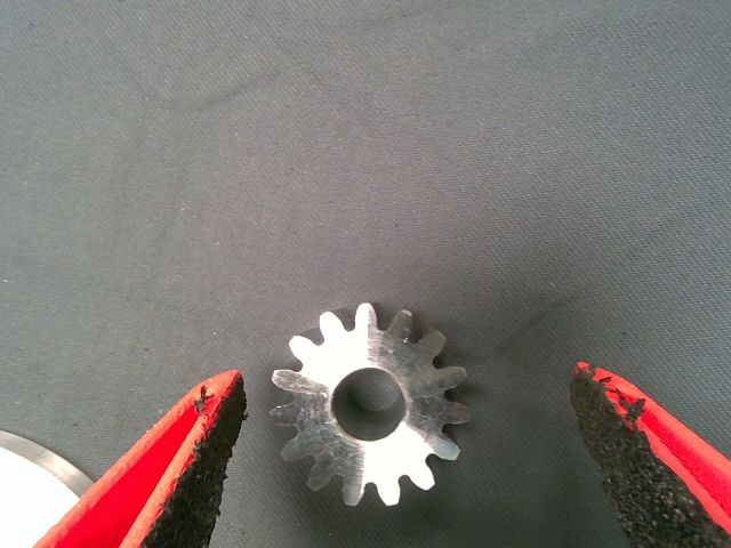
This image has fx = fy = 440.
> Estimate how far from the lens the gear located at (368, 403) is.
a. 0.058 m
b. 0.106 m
b
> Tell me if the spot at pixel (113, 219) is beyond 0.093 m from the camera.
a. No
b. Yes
b
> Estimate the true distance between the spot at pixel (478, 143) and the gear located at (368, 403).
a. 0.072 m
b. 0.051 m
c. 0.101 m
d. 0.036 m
a
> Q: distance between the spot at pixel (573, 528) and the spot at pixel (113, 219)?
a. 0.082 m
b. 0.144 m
b
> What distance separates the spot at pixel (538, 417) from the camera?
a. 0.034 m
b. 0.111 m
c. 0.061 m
b
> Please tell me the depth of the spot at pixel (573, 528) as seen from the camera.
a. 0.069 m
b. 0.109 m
b
